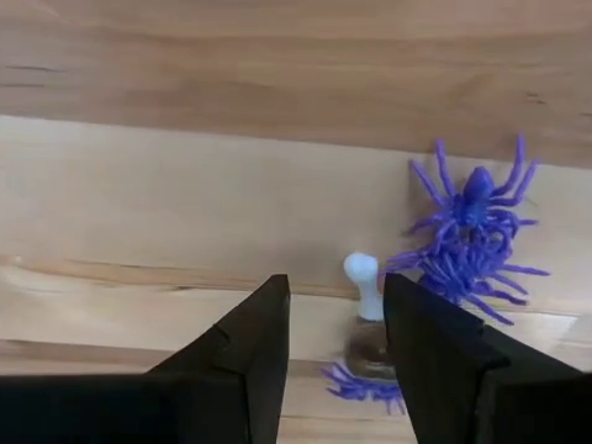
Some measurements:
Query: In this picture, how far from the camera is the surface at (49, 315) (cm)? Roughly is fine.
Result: About 13 centimeters.
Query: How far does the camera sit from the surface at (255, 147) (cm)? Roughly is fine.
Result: Close to 9 centimeters.
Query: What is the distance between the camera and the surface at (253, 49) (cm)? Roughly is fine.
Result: I'd estimate 8 centimeters.
